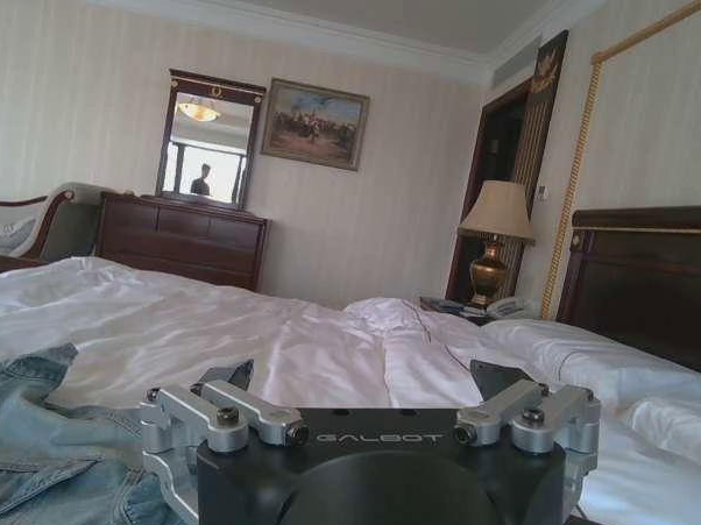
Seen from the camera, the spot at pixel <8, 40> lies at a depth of 3350 mm.
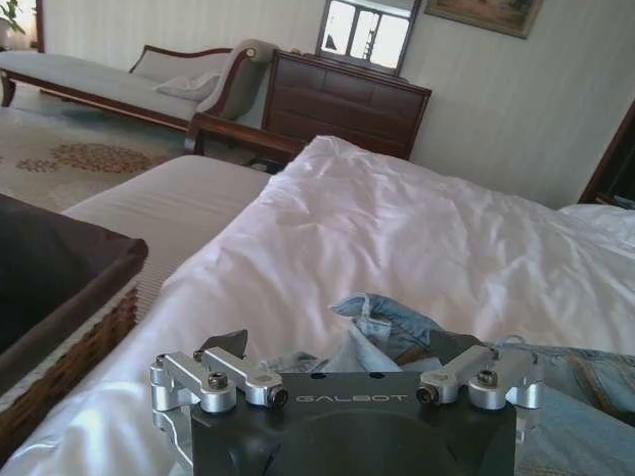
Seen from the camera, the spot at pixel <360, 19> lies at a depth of 3105 mm.
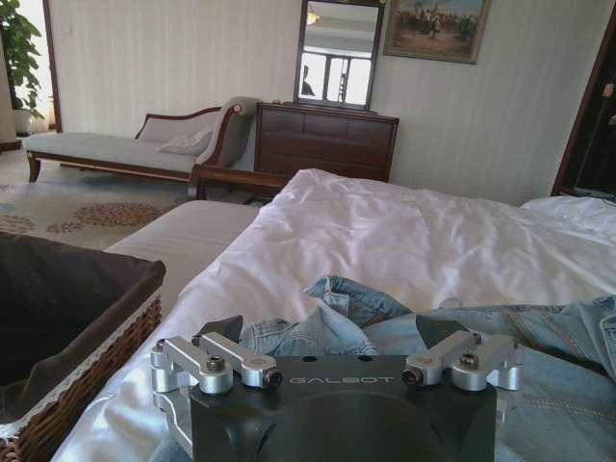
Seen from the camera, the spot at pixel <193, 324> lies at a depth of 477 mm.
